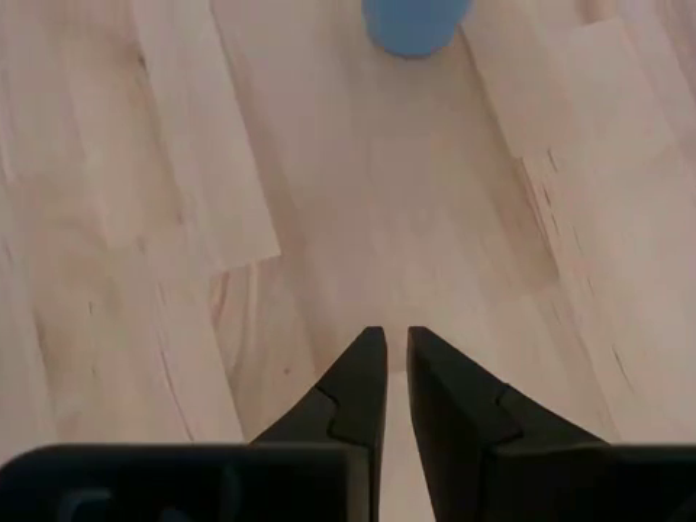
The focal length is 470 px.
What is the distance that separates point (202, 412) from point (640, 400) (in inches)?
8.92

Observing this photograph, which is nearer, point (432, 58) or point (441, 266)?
point (441, 266)

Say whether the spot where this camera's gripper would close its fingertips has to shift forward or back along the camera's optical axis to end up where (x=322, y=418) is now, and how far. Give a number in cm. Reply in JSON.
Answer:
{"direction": "back", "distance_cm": 4.5}

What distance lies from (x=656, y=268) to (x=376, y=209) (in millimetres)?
155

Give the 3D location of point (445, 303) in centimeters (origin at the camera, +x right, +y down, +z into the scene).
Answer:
(5.2, 2.3, 25.0)

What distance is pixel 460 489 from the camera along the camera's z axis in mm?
73

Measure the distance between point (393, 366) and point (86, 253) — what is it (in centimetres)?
17.8

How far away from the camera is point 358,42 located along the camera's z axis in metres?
0.277

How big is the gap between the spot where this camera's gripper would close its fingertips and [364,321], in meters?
0.141

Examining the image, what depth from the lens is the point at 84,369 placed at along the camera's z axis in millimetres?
250

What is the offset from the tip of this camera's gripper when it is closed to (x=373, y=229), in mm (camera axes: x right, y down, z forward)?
(1, -36, 149)

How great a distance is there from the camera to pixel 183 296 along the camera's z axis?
10.02 inches

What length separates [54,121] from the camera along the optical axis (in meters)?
0.274

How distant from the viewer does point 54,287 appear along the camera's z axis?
0.258 metres

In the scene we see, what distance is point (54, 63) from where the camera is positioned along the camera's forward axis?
0.281 metres

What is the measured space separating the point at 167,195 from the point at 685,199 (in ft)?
0.944

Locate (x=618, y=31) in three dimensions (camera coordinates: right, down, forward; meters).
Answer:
(0.160, -0.136, 0.274)

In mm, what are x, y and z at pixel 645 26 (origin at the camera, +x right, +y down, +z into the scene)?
(177, -139, 274)

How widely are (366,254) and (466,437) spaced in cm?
18.8

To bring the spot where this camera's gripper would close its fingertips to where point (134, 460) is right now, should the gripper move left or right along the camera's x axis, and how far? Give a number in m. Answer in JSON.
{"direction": "left", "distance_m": 0.029}

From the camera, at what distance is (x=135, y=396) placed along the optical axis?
246mm

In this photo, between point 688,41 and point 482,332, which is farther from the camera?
point 688,41

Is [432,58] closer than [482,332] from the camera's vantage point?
No

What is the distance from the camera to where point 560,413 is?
0.239 meters

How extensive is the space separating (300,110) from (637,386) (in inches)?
9.24
